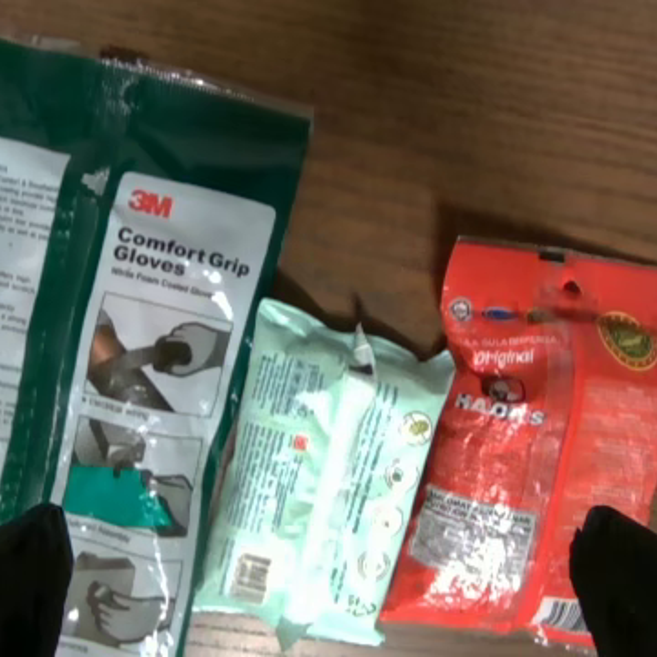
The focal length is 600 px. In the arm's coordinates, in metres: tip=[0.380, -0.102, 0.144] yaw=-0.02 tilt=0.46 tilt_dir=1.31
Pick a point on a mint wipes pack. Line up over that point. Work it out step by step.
Mint wipes pack: at (344, 398)
Going straight down, the gripper lands at: (274, 415)
Gap right in the image: about 0.026 m
Gap up in the image: about 0.007 m
Image right, in the arm's axes = (cos(yaw), sin(yaw)) = (cos(-0.02), sin(-0.02)) = (1.000, -0.020)
Image up, in the arm's axes = (-sin(yaw), cos(yaw)) = (0.020, 1.000)
Move = gap right * image right + gap up * image up = 0.026 * (1.000, -0.020) + 0.007 * (0.020, 1.000) = (0.026, 0.006) m
New position = tip + move = (0.380, -0.102) + (0.026, 0.006) = (0.406, -0.096) m
Distance to move = sqrt(0.026^2 + 0.006^2) = 0.027 m
Already lined up (within 0.02 m)? 0.027 >= 0.02, so no
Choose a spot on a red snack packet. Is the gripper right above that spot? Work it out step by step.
Red snack packet: at (566, 322)
Going straight down, the gripper lands at: (274, 415)
Gap right in the image: about 0.113 m
Gap up in the image: about 0.036 m
Image right, in the arm's axes = (cos(yaw), sin(yaw)) = (cos(-0.02), sin(-0.02)) = (1.000, -0.020)
Image up, in the arm's axes = (-sin(yaw), cos(yaw)) = (0.020, 1.000)
Move = gap right * image right + gap up * image up = 0.113 * (1.000, -0.020) + 0.036 * (0.020, 1.000) = (0.114, 0.034) m
New position = tip + move = (0.380, -0.102) + (0.114, 0.034) = (0.494, -0.068) m
Distance to move = sqrt(0.114^2 + 0.034^2) = 0.119 m
Lined up (within 0.02 m)? 0.119 >= 0.02, so no
